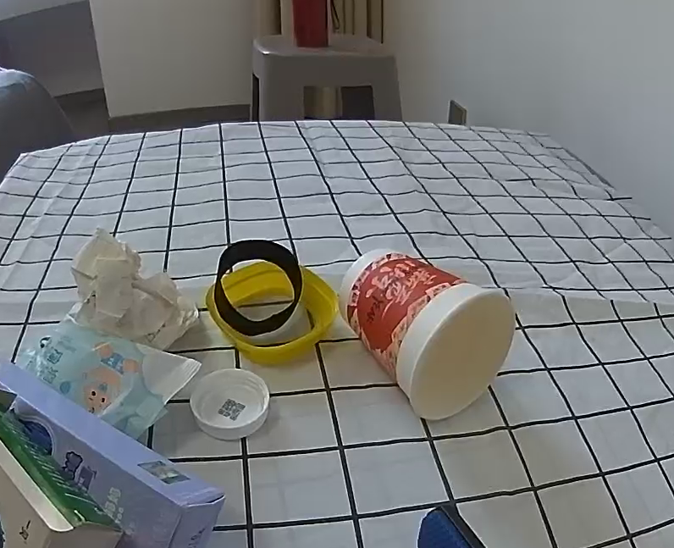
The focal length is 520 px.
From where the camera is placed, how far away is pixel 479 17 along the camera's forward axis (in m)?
1.07

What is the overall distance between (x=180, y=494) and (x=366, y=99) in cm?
114.4

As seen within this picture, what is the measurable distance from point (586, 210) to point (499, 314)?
0.32m

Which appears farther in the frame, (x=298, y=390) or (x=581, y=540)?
(x=298, y=390)

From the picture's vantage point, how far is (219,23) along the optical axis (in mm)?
1772

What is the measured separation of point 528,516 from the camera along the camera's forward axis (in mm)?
217

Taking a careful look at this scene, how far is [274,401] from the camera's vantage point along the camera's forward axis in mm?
264

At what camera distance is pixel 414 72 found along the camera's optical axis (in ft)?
4.99

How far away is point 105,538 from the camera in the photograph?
0.481 feet

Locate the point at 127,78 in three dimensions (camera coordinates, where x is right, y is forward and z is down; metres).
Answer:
(-0.770, 1.834, -0.801)

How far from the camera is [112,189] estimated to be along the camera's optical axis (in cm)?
47.2

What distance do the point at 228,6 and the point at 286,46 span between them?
920 mm

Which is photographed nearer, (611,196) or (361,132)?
(611,196)

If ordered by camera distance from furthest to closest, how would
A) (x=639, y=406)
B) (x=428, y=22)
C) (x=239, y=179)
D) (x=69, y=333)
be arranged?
(x=428, y=22) > (x=239, y=179) > (x=639, y=406) > (x=69, y=333)

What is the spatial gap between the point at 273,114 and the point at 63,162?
55.6cm

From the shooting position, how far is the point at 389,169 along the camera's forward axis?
52.7 centimetres

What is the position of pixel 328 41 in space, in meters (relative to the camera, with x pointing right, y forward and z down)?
(0.005, 1.054, -0.503)

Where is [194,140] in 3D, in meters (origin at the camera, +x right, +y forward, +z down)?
(-0.157, 0.572, -0.158)

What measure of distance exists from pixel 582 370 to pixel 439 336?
0.14 meters

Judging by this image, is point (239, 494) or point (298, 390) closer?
point (239, 494)

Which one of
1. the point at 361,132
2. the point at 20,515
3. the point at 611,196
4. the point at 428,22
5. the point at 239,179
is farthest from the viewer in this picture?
the point at 428,22

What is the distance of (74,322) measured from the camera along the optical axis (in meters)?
0.25

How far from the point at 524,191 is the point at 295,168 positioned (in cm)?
23.6
